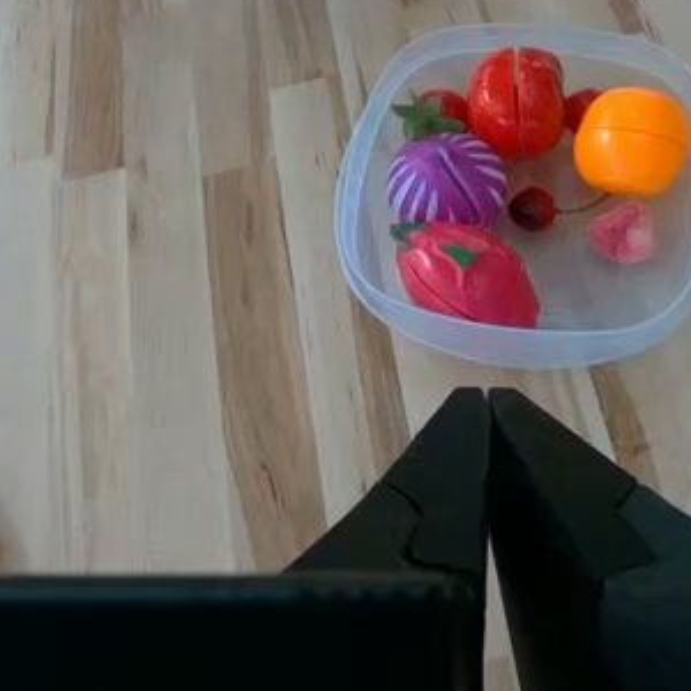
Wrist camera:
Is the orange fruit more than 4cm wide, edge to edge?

Yes

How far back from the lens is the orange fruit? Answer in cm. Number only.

33.7

